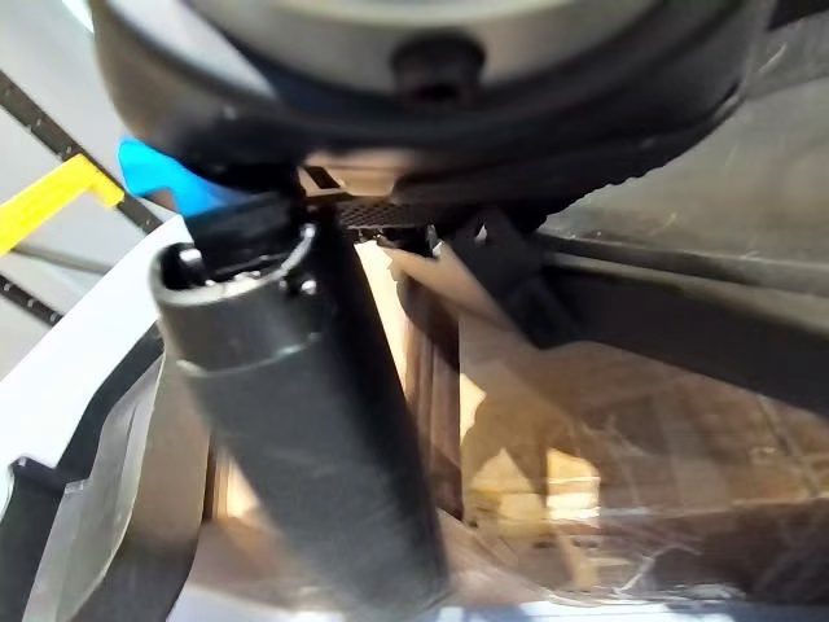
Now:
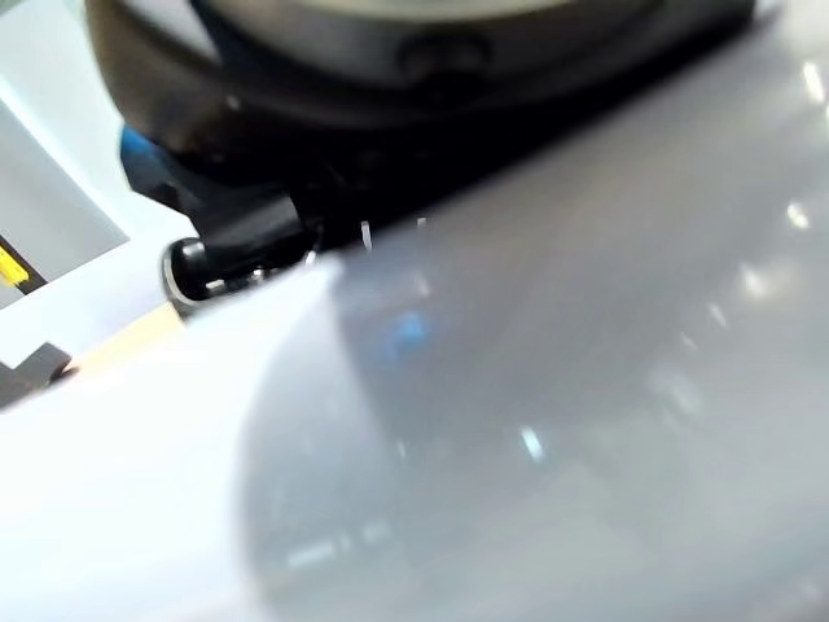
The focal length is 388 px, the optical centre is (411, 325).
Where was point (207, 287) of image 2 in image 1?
on the gripper
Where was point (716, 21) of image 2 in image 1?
on the gripper
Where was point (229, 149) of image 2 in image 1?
on the gripper
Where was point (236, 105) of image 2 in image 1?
on the gripper
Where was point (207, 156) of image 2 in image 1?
on the gripper
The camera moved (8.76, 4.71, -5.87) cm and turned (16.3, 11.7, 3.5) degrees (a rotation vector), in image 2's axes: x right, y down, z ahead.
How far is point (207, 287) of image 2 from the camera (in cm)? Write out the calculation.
In image 1: it moves with the camera, so can't triangulate
Depth ~ 6.4 cm
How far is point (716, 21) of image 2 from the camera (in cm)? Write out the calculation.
In image 1: it moves with the camera, so can't triangulate
Depth ~ 4.7 cm
